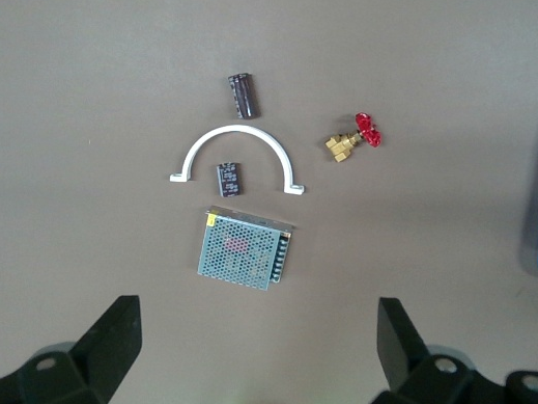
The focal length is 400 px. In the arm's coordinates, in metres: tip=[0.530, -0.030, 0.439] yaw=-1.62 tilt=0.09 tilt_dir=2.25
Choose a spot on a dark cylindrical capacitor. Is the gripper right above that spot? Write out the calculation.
Dark cylindrical capacitor: pixel (243, 95)
Where the gripper would land: (297, 164)
Offset right in the picture: about -0.074 m
Offset up in the picture: about 0.103 m
Picture right, in the arm's axes = (cos(yaw), sin(yaw)) = (cos(-1.62), sin(-1.62)) = (-0.049, -0.999)
Picture up, in the arm's axes = (-sin(yaw), cos(yaw)) = (0.999, -0.049)
Move = offset right * picture right + offset up * picture up = -0.074 * (-0.049, -0.999) + 0.103 * (0.999, -0.049) = (0.107, 0.069) m
New position = tip + move = (0.530, -0.030) + (0.107, 0.069) = (0.637, 0.039) m
Length of the move = sqrt(0.107^2 + 0.069^2) = 0.127 m
Lined up (within 0.02 m)? 0.127 >= 0.02, so no
